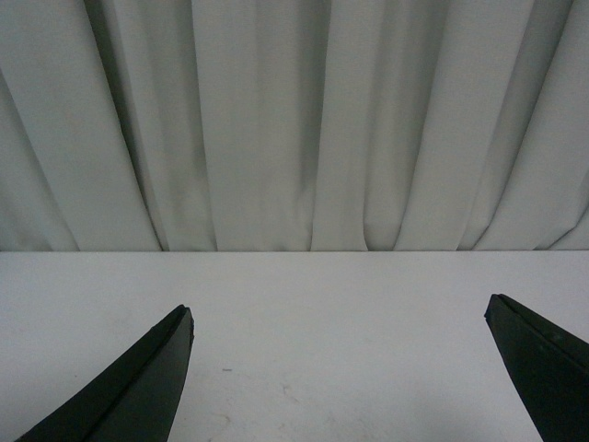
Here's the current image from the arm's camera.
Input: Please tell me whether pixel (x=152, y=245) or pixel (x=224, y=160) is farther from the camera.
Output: pixel (x=152, y=245)
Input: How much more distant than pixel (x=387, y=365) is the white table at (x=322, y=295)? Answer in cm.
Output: about 9.7 cm
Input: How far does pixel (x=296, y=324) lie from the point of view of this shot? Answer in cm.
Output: about 44.9 cm
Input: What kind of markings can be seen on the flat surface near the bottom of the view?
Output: Faint scuffs or smudges
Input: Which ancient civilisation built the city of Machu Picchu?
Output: The Inca
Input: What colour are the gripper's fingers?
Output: The fingers are very dark, close to black.
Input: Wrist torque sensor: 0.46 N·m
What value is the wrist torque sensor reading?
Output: 0.46 N·m
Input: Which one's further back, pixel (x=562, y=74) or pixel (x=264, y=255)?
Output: pixel (x=264, y=255)
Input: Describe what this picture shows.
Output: An empty pale surface with a few faint marks lies in front of a hanging curtain, with two dark gripper fingers reaching in from the lower corners.
